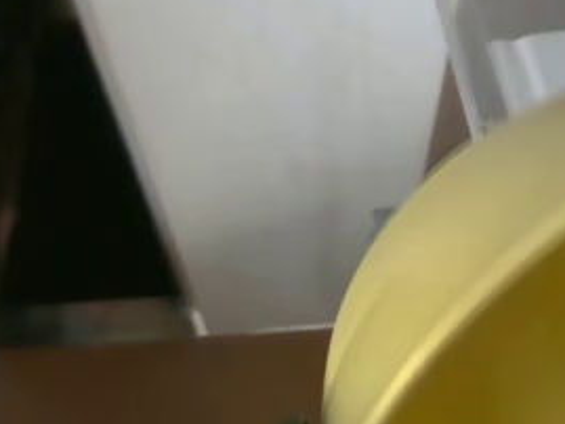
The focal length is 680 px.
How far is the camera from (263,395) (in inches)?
48.04

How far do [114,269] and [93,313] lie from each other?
0.455 ft

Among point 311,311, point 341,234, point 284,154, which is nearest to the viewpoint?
point 284,154

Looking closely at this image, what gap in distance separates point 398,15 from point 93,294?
0.870 metres

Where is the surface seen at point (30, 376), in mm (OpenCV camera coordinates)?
(-471, 310, 1309)

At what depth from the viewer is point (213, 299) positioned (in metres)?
1.210

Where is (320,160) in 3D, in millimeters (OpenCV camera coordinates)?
(51, -67, 889)

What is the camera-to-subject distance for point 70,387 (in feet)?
4.211

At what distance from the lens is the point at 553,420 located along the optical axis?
133 mm

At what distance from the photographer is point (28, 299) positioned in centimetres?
134.1

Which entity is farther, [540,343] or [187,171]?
[187,171]

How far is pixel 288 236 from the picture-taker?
1.044 m

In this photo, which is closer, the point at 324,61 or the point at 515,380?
the point at 515,380

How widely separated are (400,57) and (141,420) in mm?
814

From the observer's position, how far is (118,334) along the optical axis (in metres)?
1.308

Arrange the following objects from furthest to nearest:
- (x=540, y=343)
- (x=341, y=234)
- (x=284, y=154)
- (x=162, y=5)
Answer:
(x=341, y=234), (x=284, y=154), (x=162, y=5), (x=540, y=343)

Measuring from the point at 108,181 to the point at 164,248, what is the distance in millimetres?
147

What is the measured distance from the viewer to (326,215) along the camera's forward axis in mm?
997

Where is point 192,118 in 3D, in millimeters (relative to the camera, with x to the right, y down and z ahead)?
(-106, -111, 814)

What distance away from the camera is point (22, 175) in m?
1.020

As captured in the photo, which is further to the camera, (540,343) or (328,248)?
(328,248)

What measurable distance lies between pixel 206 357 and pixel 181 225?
1.224 feet

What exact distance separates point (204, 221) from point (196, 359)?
0.385 meters
